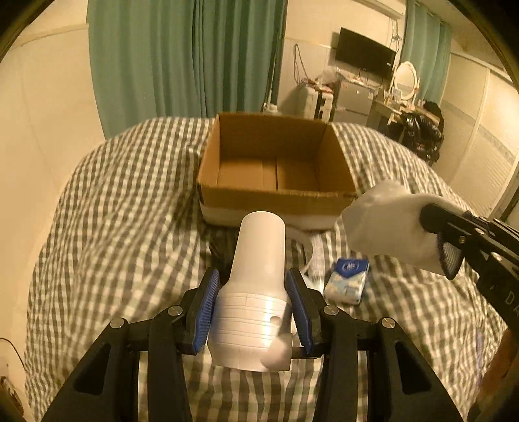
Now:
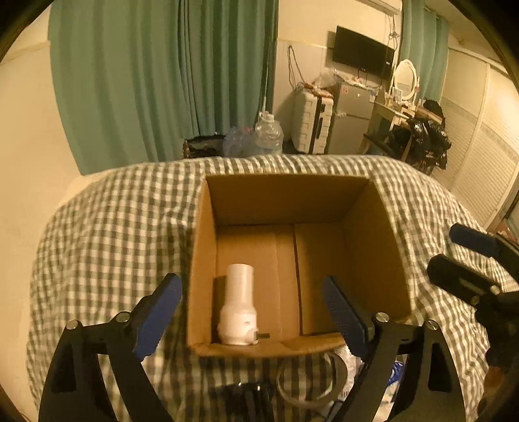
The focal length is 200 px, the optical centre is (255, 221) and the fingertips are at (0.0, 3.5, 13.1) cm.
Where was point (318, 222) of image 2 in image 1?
[295, 159]
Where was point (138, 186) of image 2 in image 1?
[168, 127]
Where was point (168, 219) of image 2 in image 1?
[187, 148]
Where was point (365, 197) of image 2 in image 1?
[327, 137]
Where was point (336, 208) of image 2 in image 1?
[307, 147]
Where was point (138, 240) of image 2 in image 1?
[164, 158]
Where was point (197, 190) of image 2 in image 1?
[209, 133]
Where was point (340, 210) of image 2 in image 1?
[311, 149]
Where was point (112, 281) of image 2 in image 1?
[140, 181]
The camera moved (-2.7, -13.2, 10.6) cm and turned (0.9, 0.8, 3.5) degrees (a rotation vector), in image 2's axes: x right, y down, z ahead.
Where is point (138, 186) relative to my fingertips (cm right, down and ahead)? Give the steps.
Match in image 1: (168, 127)
Lens distortion: too large to triangulate
Estimated depth ≈ 26.4 cm
Right of the camera ≈ -17.7 cm
Down from the camera ≈ -5.3 cm
From the fingertips = (right, down, depth) − fingertips = (-17.7, -5.3, 26.4) − (0.0, 3.5, 13.1) = (-17.7, -8.8, 13.3) cm
Between the fingers? no
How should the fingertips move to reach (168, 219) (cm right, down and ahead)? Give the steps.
Match in image 1: (187, 148)
Lens distortion: too large to triangulate
Estimated depth ≈ 26.5 cm
Right of the camera ≈ -12.3 cm
Down from the camera ≈ -0.2 cm
From the fingertips = (right, down, depth) − fingertips = (-12.3, -0.2, 26.5) − (0.0, 3.5, 13.1) = (-12.3, -3.7, 13.4) cm
Between the fingers? no
